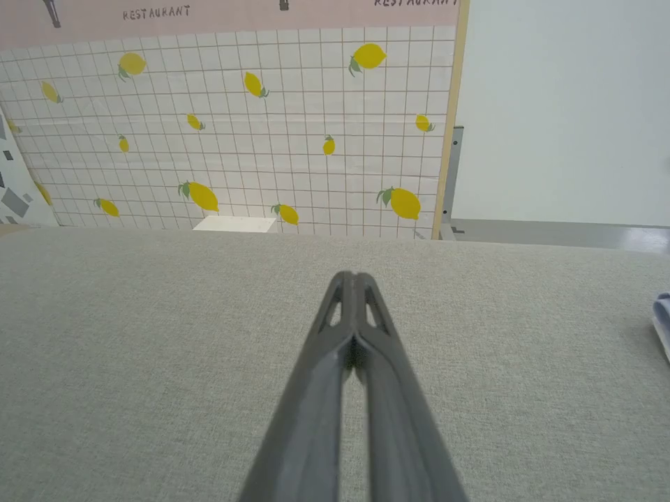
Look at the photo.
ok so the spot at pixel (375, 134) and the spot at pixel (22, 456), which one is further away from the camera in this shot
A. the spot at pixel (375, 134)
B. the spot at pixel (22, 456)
A
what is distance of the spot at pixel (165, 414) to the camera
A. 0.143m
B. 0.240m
B
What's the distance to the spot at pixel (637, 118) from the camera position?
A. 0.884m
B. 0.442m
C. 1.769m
A
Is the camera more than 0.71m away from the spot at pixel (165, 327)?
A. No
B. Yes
A
